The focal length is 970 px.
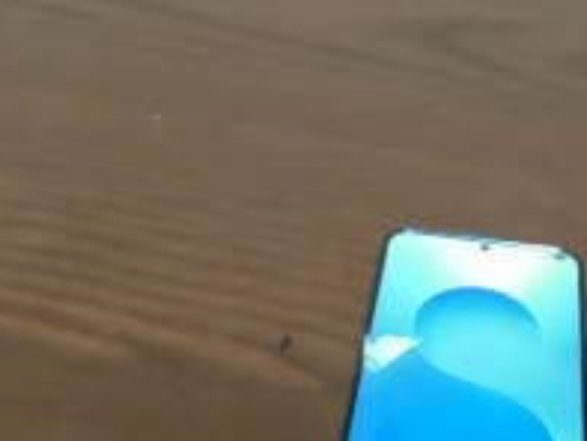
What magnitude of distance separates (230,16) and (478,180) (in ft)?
0.561

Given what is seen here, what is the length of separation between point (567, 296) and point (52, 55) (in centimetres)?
26.4

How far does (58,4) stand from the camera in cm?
50.7

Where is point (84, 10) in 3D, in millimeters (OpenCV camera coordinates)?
(-97, -101, 506)

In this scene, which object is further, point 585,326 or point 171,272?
point 171,272

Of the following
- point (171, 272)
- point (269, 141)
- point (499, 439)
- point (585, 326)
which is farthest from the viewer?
point (269, 141)

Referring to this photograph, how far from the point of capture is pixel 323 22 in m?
0.508

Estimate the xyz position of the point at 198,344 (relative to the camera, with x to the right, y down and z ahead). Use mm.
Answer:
(-30, 41, 330)

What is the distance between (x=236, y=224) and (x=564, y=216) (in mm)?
131

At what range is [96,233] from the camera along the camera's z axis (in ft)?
1.226

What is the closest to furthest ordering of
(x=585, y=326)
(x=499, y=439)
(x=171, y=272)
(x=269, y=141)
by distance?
(x=499, y=439) → (x=585, y=326) → (x=171, y=272) → (x=269, y=141)

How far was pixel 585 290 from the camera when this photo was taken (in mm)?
345

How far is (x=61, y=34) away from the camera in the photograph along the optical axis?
0.487 m

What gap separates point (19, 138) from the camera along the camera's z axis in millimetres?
418

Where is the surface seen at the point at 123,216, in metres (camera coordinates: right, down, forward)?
(-0.060, -0.001, 0.382)

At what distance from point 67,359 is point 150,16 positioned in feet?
0.754

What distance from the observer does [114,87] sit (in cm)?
45.1

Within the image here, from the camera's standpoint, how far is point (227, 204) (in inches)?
15.28

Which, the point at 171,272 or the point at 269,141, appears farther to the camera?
the point at 269,141

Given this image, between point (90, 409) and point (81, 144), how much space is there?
14.1 cm

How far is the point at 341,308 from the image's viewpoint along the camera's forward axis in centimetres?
34.3

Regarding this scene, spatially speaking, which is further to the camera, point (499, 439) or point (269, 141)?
point (269, 141)

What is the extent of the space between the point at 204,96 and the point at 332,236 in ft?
0.356
